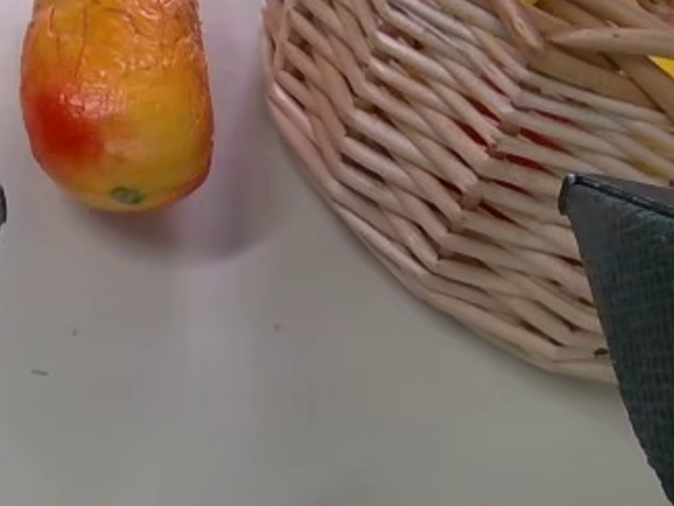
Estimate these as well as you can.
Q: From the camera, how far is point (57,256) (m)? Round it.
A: Depth: 0.20 m.
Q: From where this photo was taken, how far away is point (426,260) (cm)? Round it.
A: Approximately 20 cm.
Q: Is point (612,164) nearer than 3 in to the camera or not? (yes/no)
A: No
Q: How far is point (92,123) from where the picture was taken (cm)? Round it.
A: Looks like 18 cm.
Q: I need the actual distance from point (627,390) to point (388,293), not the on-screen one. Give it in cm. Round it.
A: Somewhere around 12 cm.
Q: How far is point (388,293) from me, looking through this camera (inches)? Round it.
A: Maybe 8 in.
